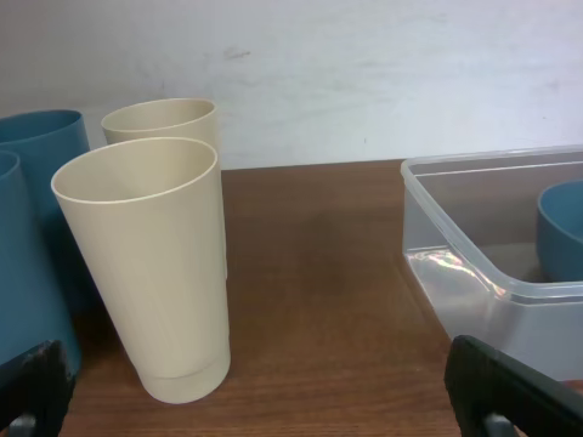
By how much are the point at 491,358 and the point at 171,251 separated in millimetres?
156

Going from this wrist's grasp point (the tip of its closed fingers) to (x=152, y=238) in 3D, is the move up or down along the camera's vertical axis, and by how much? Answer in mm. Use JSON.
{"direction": "up", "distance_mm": 24}

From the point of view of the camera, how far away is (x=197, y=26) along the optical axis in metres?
0.53

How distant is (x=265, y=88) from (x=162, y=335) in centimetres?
43.4

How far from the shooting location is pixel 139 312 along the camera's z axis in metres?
0.22

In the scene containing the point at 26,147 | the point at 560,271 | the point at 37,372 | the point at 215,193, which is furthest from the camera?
the point at 560,271

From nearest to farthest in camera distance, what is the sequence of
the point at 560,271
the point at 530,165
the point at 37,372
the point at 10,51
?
1. the point at 37,372
2. the point at 560,271
3. the point at 530,165
4. the point at 10,51

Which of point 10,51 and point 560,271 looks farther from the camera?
point 10,51

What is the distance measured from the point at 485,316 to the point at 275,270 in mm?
199

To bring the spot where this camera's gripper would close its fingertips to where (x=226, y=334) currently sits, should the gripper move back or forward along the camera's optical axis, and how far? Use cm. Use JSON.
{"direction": "forward", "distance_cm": 18.2}

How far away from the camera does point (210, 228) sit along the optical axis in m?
0.21

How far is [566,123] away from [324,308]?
0.53 metres

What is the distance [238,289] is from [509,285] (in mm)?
228

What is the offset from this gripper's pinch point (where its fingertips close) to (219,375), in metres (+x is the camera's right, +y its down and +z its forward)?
(-0.044, 0.079, 0.185)

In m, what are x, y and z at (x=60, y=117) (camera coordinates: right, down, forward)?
(-0.195, -0.085, 0.317)

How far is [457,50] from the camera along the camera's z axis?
56.6cm

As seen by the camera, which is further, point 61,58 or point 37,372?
point 61,58

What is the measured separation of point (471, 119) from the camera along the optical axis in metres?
0.62

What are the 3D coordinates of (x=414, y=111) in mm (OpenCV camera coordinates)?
(184, -162, 607)

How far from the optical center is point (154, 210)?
183 mm

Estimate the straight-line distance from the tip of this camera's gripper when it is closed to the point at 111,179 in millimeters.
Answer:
194

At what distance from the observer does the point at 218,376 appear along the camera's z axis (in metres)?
0.28

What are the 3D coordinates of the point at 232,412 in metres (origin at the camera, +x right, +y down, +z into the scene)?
(-0.040, 0.132, 0.265)

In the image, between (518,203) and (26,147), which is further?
(518,203)

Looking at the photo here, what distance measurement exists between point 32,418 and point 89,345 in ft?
0.90

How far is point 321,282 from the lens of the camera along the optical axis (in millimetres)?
381

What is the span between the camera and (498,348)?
260 millimetres
